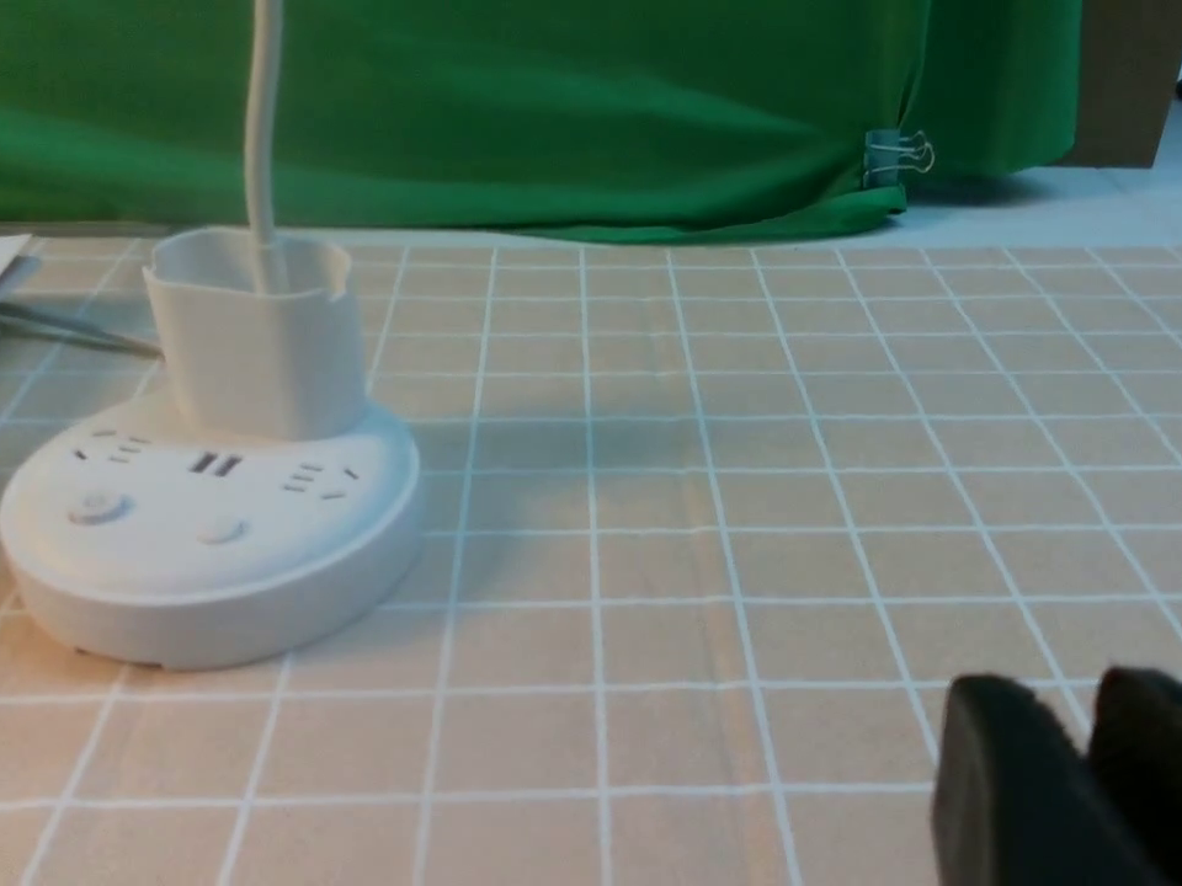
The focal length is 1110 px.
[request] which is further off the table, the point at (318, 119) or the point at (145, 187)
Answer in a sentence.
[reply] The one that's higher is the point at (318, 119).
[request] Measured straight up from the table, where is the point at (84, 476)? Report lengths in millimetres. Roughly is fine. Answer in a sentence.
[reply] Relative to the table, the height of the point at (84, 476) is 32 millimetres.
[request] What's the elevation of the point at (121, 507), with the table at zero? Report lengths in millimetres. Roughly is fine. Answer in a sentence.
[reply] Measured up from the table, the point at (121, 507) is at 34 millimetres.
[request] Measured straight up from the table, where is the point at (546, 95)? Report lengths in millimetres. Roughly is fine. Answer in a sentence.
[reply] The point at (546, 95) is 73 millimetres above the table.
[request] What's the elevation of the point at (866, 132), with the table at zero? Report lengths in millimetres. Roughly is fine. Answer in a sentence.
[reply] The point at (866, 132) is 55 millimetres above the table.
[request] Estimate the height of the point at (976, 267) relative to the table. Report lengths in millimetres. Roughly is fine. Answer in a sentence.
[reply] Measured up from the table, the point at (976, 267) is at 0 millimetres.
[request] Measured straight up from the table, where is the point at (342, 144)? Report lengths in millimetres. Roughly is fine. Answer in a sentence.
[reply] The point at (342, 144) is 44 millimetres above the table.
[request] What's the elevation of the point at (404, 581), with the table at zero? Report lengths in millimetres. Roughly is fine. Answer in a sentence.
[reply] Measured up from the table, the point at (404, 581) is at 0 millimetres.
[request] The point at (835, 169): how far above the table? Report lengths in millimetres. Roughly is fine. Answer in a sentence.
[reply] The point at (835, 169) is 36 millimetres above the table.
